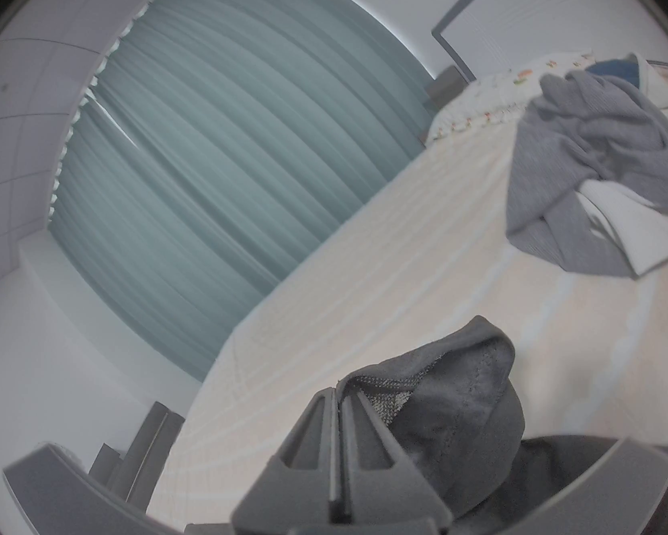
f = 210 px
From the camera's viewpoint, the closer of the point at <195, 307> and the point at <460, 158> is the point at <460, 158>.
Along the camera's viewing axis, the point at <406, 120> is 113.5 cm out.
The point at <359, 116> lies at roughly 107.9 cm from the camera.
